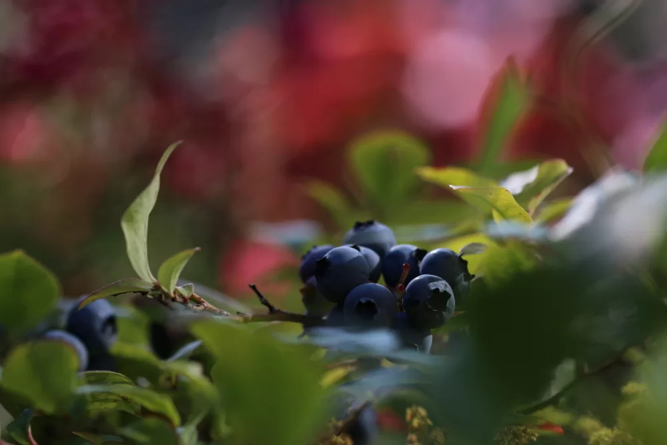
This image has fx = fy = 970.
ok so the green leaf near (141, 221) and point (563, 266), which one is further away from the camera in this shot
[A] the green leaf near (141, 221) [B] point (563, 266)
A
ok so the blueberry cluster near (375, 301) and the blueberry near (94, 326), which one is further away from the camera in this shot
[A] the blueberry cluster [B] the blueberry
B
ok so point (397, 155) and point (149, 325), which one is further away from the camera in this shot
[A] point (397, 155) [B] point (149, 325)
A
What's the range from the camera to point (380, 180)?
[A] 53 cm [B] 26 cm
B
